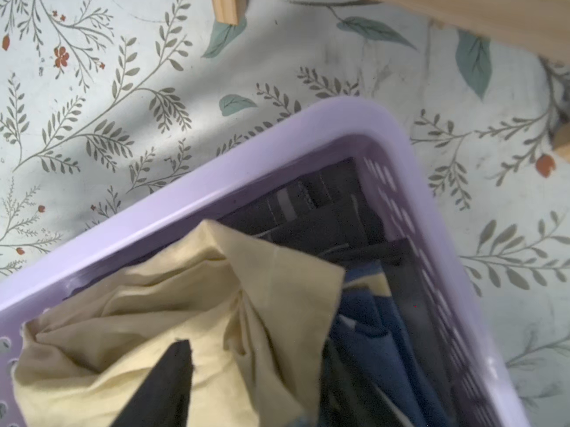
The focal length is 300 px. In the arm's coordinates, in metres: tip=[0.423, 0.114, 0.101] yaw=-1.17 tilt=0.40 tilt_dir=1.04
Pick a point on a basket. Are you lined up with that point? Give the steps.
Basket: pixel (170, 200)
Where the gripper would land: (299, 256)
Error right in the picture: about -0.036 m
Error up in the picture: about 0.047 m
Picture right, in the arm's axes = (cos(yaw), sin(yaw)) = (cos(-1.17), sin(-1.17)) = (0.390, -0.921)
Picture up, in the arm's axes = (-sin(yaw), cos(yaw)) = (0.921, 0.390)
Move = error right * picture right + error up * picture up = -0.036 * (0.390, -0.921) + 0.047 * (0.921, 0.390) = (0.029, 0.051) m
Target = tip + move = (0.423, 0.114) + (0.029, 0.051) = (0.452, 0.165) m
Distance to move = sqrt(0.029^2 + 0.051^2) = 0.059 m
Lined up (within 0.02 m)? 0.059 >= 0.02, so no
